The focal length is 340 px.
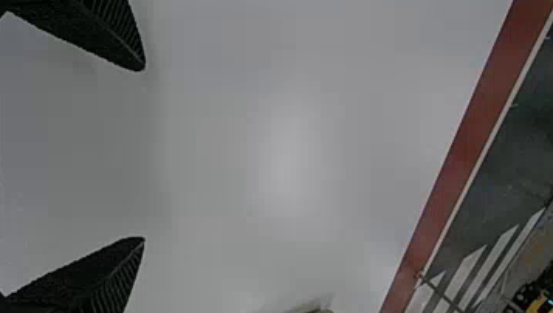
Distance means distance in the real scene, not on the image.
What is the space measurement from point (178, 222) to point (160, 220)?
0.016 meters

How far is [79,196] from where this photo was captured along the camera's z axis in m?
0.222

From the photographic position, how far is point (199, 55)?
0.219 m

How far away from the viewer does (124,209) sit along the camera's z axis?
245mm

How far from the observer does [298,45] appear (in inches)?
10.09

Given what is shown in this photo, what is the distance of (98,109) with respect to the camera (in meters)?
0.202

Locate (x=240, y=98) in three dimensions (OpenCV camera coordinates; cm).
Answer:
(-2.7, -4.4, 25.3)

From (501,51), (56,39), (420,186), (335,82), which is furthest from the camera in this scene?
(501,51)

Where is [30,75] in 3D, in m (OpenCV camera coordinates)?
(-0.130, -0.043, 0.175)

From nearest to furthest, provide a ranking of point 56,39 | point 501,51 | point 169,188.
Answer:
1. point 56,39
2. point 169,188
3. point 501,51

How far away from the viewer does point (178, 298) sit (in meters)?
0.326

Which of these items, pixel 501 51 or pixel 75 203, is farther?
pixel 501 51

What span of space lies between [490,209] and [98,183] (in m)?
4.058

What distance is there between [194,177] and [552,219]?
276.95 inches

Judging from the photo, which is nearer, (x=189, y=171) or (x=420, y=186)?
(x=189, y=171)

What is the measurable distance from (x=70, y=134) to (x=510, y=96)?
297.9 cm

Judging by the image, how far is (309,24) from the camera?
25.2cm

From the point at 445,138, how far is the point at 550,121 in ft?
12.081

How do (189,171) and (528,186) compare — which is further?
(528,186)

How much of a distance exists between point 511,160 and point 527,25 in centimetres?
145.9

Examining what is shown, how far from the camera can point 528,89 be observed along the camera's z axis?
2.557m

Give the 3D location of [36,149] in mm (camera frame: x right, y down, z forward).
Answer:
(-140, -4, 194)

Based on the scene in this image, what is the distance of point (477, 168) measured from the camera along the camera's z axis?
9.098 ft
